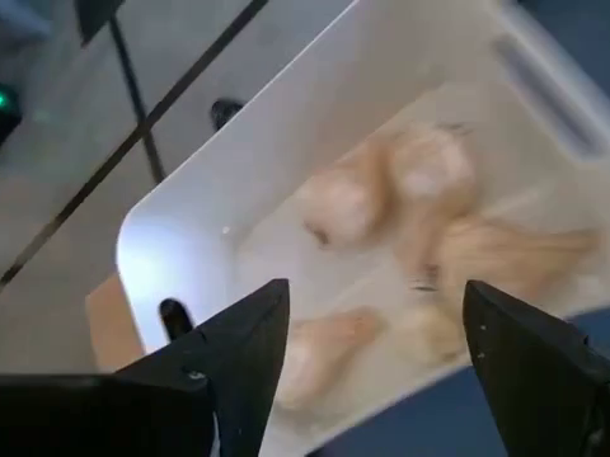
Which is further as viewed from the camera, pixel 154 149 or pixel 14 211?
pixel 14 211

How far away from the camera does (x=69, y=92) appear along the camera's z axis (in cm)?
252.2

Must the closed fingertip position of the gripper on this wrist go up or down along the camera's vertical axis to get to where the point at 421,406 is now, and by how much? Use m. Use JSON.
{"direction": "down", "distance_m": 0.073}

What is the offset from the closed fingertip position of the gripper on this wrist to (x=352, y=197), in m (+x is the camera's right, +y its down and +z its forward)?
(0.004, -0.035, 0.091)

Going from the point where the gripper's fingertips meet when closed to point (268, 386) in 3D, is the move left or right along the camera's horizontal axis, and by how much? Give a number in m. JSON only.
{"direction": "left", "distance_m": 0.026}

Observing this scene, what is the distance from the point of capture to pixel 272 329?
87 millimetres

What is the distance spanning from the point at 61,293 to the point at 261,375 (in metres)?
2.495

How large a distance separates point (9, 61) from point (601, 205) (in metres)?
3.851

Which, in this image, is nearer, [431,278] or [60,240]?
[431,278]

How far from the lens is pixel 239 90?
5.237 ft

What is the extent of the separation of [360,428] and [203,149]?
17.0 cm

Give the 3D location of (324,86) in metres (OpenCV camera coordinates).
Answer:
(0.009, -0.065, 0.190)

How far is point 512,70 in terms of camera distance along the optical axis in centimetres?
14.8

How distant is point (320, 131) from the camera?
0.215m

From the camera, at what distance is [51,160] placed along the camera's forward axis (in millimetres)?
2535

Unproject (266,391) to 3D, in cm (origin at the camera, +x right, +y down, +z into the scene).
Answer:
(-0.8, 3.4, 8.5)

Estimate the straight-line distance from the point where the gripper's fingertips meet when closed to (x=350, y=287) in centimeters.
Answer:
12.2

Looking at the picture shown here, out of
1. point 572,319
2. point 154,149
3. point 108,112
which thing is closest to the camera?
point 572,319

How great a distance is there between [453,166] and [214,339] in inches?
5.42

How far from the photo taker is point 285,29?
1.496 m

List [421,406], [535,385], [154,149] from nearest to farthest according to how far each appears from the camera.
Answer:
[535,385]
[421,406]
[154,149]

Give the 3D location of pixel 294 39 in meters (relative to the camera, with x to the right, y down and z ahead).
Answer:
(-0.035, -0.662, 1.455)

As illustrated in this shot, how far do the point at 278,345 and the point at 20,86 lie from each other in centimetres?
358.1

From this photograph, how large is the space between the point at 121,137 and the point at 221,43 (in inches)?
29.04

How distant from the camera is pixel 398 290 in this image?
210 mm

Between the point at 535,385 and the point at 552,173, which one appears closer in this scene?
the point at 535,385

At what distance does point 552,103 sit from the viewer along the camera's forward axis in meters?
0.136
